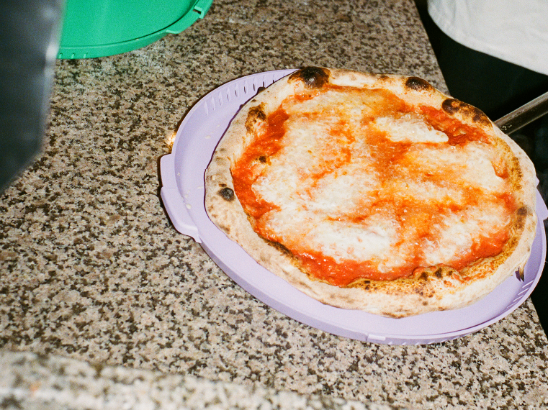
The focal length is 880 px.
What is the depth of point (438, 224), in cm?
79.9
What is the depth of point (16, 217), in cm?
76.9
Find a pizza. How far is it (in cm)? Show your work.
Position in the image: (372, 190)
Endpoints: (214, 153), (533, 231)
Size in pixels = √((533 − 214)² + (231 − 153)²) = 328 px
True size ≈ 30.4 cm
Distance = focal length × true size / size in pixels = 880 × 30.4 / 328 = 81.6 cm
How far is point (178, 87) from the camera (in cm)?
93.2
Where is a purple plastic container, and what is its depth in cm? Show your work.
Position in the image: (278, 288)
Endpoints: (163, 156), (471, 331)
Size in pixels = √((471 − 163)² + (331 − 156)²) = 354 px
True size ≈ 30.9 cm
Distance = focal length × true size / size in pixels = 880 × 30.9 / 354 = 76.8 cm
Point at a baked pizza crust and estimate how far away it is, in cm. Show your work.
Position in the image: (366, 289)
Endpoints: (214, 154), (525, 257)
Size in pixels = √((525 − 214)² + (257 − 154)²) = 328 px
True size ≈ 28.5 cm
Distance = focal length × true size / size in pixels = 880 × 28.5 / 328 = 76.5 cm
